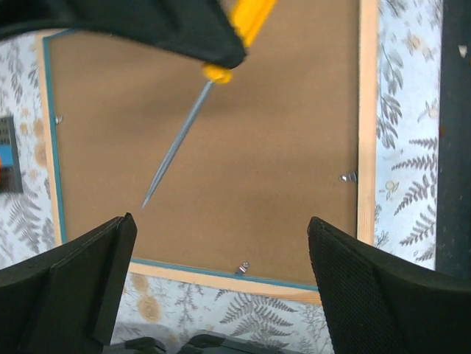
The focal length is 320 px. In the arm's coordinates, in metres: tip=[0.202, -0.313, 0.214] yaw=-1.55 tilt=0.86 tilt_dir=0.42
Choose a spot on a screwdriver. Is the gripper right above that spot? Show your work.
Screwdriver: at (248, 27)
Where the gripper would land: (299, 182)
Error right in the picture: about 0.005 m (as if seen from straight overhead; perspective puts the point's pixel left of the landing spot)
Error up in the picture: about 0.096 m
Picture right, in the arm's axes = (cos(yaw), sin(yaw)) = (cos(-1.55), sin(-1.55)) = (0.021, -1.000)
Picture up, in the arm's axes = (-sin(yaw), cos(yaw)) = (1.000, 0.021)
Move = error right * picture right + error up * picture up = 0.005 * (0.021, -1.000) + 0.096 * (1.000, 0.021) = (0.096, -0.003) m
New position = tip + move = (0.202, -0.313) + (0.096, -0.003) = (0.298, -0.316) m
Length of the move = sqrt(0.096^2 + (-0.003)^2) = 0.096 m
Lined up (within 0.02 m)? 0.096 >= 0.02, so no
